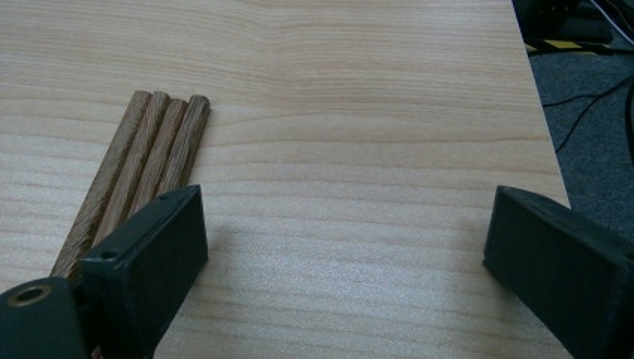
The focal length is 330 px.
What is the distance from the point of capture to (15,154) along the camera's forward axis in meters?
0.117

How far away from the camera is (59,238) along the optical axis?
0.103 m

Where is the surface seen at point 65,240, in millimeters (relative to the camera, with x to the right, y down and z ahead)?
(-80, 19, 102)

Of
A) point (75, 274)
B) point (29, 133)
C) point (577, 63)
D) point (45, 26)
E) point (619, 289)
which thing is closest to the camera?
point (619, 289)

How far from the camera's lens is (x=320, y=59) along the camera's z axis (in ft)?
0.454

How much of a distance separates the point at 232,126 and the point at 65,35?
98 mm

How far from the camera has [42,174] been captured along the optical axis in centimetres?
11.3

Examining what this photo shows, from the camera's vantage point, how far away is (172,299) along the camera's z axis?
0.069m

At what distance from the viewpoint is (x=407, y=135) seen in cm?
12.0

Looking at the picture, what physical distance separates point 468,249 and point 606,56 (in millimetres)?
1225

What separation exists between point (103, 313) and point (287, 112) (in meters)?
0.089

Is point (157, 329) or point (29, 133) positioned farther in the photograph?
point (29, 133)

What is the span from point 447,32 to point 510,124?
5.4 cm

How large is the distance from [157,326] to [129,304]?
11 mm

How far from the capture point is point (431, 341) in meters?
0.088

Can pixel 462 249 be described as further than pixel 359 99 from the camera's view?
No

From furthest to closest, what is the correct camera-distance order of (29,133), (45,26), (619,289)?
(45,26) → (29,133) → (619,289)

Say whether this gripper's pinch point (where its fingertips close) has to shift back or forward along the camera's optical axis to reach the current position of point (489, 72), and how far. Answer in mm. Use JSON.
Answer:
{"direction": "forward", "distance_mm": 22}

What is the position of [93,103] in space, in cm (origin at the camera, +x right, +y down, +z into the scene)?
(-8.8, -3.0, 12.8)

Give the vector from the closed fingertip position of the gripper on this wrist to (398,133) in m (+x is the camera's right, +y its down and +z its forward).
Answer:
(0.022, -0.023, 0.008)

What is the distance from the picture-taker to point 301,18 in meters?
0.151

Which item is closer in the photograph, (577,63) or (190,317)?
(190,317)

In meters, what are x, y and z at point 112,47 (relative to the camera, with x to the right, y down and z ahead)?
(-0.090, -0.059, 0.143)

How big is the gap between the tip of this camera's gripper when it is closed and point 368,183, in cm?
1.1

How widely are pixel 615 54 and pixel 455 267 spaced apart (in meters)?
1.255

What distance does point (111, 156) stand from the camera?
10.9 cm

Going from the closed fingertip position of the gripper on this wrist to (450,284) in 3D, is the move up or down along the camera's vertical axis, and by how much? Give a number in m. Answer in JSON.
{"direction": "down", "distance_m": 0.025}
